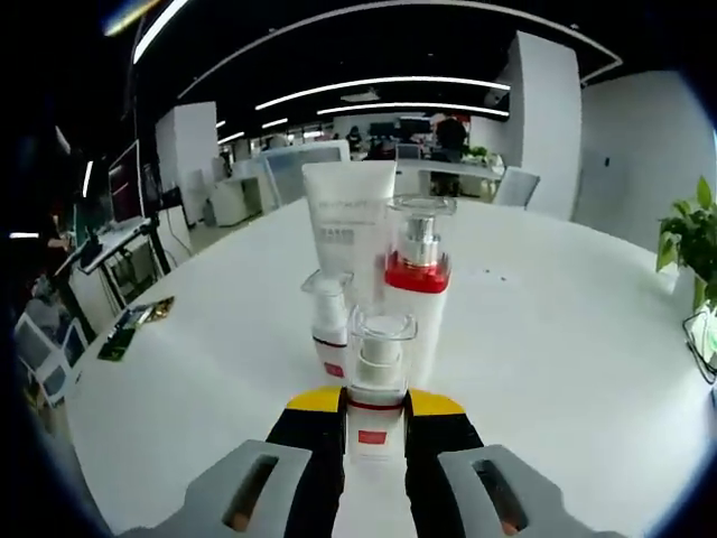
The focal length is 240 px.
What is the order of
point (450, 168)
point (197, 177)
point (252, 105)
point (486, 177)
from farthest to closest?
point (252, 105) → point (197, 177) → point (450, 168) → point (486, 177)

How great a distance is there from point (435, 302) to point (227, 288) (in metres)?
0.363

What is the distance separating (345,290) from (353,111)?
222.78 inches

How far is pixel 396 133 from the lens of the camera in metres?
4.277

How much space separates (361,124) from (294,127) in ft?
5.340

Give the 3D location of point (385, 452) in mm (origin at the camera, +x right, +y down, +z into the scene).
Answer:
(7, 105, 118)

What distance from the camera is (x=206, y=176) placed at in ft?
9.066

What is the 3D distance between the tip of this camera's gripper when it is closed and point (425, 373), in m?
0.052

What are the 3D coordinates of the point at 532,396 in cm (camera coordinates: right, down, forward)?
(15.8, 11.4, 17.6)

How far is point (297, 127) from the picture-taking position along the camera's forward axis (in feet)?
14.792

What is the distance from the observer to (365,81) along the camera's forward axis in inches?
133.67

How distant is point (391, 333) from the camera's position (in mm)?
89

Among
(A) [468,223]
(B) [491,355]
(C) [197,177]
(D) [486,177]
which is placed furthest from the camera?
(C) [197,177]

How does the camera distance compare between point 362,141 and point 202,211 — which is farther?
point 362,141

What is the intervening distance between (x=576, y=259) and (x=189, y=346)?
0.777 meters

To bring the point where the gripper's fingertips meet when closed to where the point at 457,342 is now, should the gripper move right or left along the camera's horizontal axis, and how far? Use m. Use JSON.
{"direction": "right", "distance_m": 0.083}

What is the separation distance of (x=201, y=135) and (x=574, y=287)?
16.541 ft

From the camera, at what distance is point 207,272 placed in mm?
408

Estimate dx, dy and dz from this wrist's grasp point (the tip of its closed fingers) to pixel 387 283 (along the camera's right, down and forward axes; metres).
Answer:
(-0.003, -0.054, 0.011)

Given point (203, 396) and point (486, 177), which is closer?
point (203, 396)

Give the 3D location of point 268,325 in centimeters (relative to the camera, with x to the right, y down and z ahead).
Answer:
(-13.5, 5.7, 28.0)

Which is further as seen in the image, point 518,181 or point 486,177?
point 486,177

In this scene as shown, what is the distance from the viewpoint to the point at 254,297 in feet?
1.089

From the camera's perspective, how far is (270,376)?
214 millimetres

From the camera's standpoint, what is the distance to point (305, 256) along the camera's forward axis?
17.49 inches

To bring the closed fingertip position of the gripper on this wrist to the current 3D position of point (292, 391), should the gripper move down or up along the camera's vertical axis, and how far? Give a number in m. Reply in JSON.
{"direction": "down", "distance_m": 0.050}

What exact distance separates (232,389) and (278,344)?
0.078 metres
